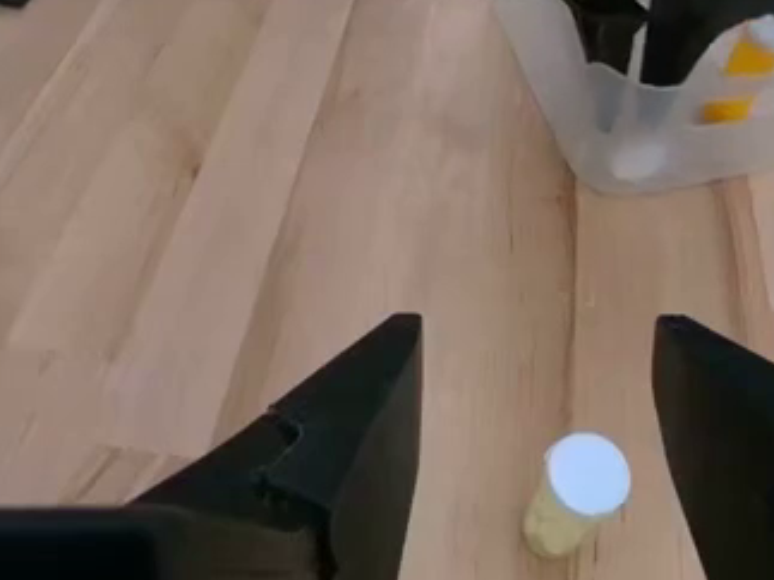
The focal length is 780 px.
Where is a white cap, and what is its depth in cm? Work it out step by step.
Pixel: (588, 466)
Opposite edges: (547, 475), (629, 475)
Apparent span = 629 − 547 = 82 px
Physical span ≈ 2.5 cm
Depth = focal length × physical span ÷ apparent span = 780 × 2.5 ÷ 82 = 23.8 cm
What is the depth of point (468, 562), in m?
0.28
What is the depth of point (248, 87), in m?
0.41
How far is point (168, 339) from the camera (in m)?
0.32
